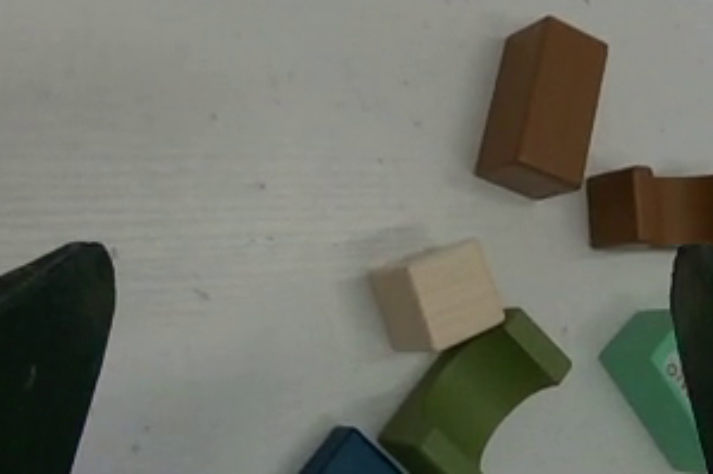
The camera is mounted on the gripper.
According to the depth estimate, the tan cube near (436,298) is twelve inches from the camera.
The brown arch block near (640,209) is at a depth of fourteen inches.
